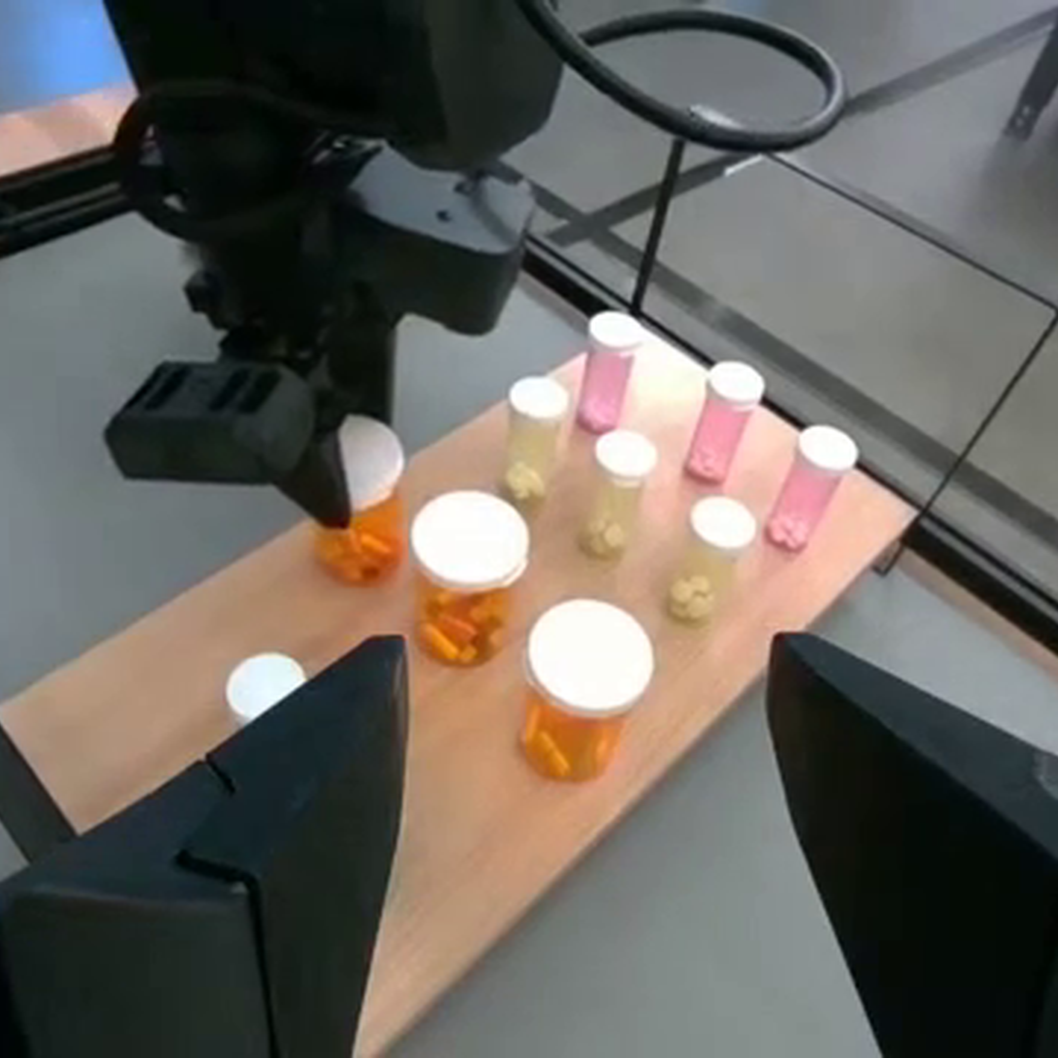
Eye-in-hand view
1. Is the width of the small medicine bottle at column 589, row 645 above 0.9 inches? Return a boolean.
True
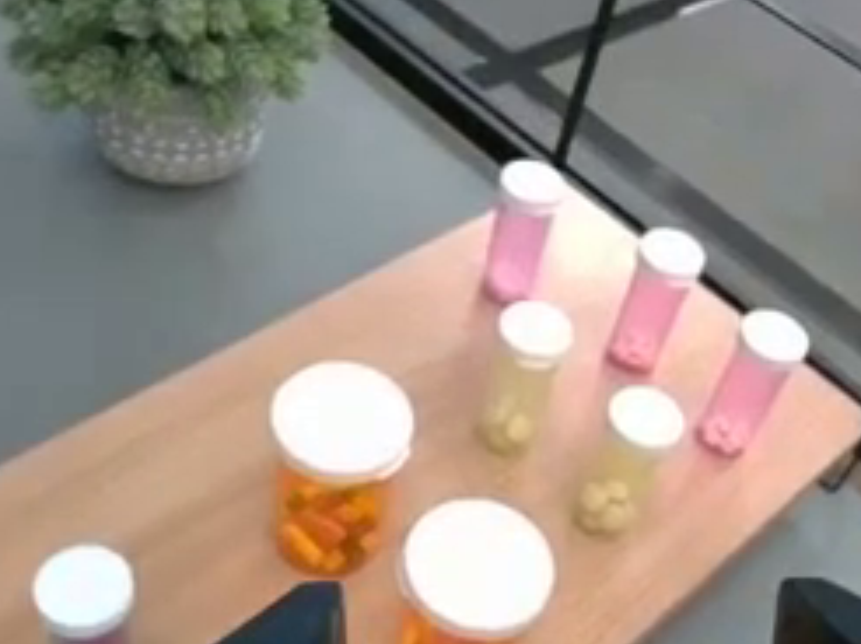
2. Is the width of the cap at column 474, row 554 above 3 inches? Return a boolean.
False
